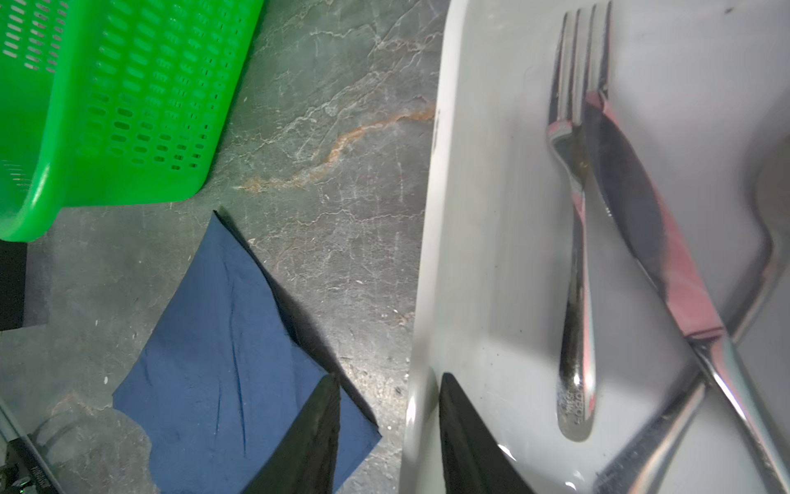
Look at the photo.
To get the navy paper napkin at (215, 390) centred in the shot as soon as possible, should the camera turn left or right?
left
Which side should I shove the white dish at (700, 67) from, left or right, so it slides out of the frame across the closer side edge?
left
